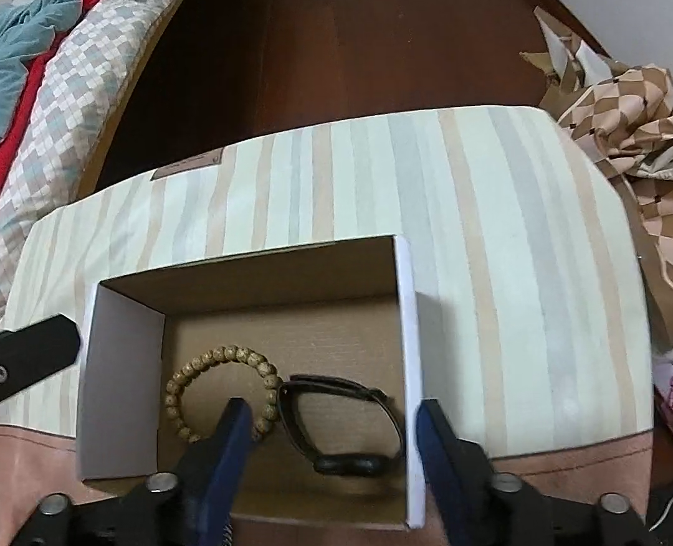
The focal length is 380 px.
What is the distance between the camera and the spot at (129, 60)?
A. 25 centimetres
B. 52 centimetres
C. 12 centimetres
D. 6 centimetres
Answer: B.
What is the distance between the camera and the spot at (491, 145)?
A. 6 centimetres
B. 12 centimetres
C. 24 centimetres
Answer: C.
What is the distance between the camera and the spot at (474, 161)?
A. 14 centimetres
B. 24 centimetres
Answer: B.
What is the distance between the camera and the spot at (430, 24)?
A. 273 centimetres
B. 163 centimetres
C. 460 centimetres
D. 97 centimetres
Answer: D.
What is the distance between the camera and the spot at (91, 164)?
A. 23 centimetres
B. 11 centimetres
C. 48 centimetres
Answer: C.
